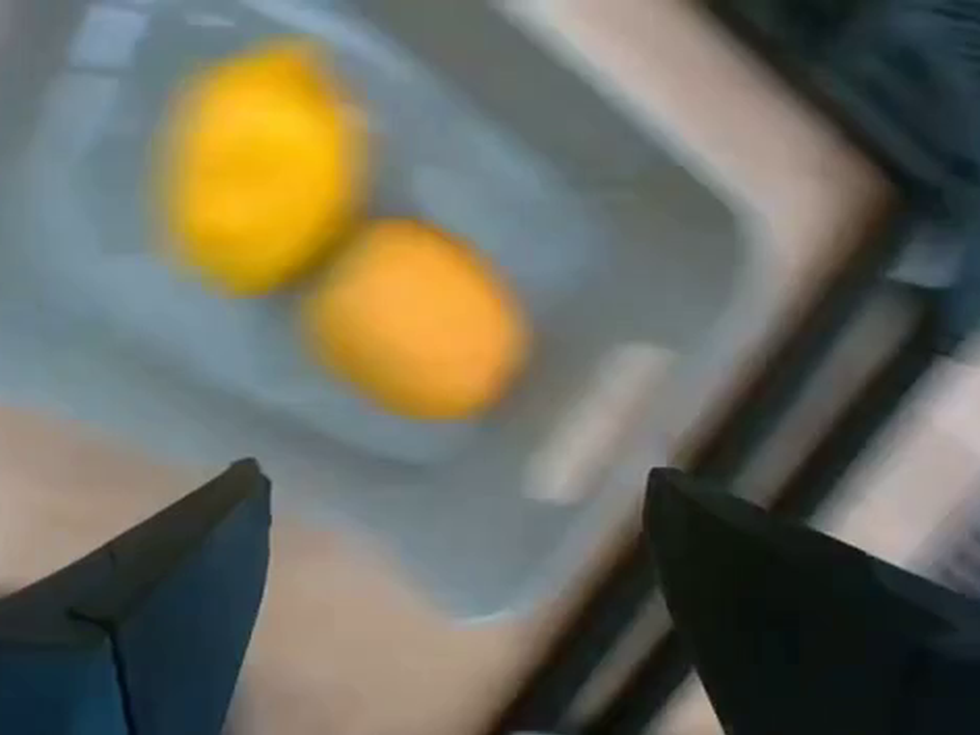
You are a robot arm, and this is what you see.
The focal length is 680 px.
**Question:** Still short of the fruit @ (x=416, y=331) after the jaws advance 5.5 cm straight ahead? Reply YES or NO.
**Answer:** YES

